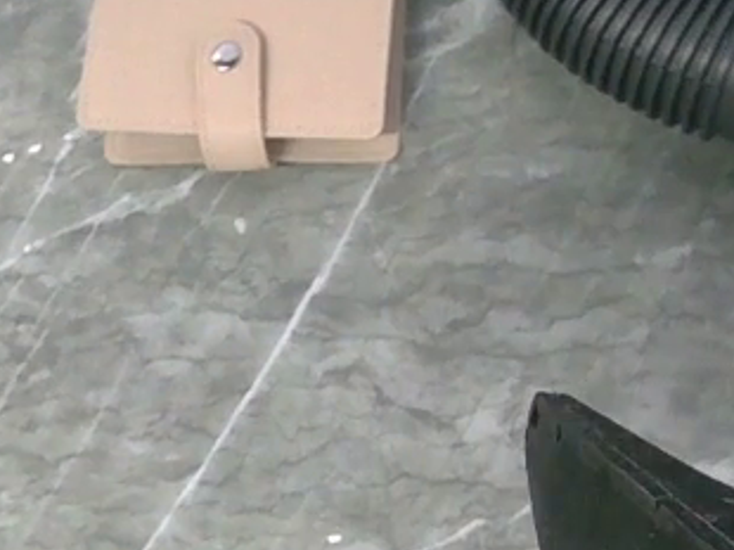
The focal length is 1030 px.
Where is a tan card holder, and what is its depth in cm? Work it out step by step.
Position in the image: (245, 27)
Edges: (86, 52), (401, 52)
Size in pixels = 401 - 86 = 315 px
Real size ≈ 10.8 cm
Depth = focal length * real size / size in pixels = 1030 * 10.8 / 315 = 35.3 cm
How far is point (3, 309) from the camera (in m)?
0.37
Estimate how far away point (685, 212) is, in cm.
31.7
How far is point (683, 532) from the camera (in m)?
0.09
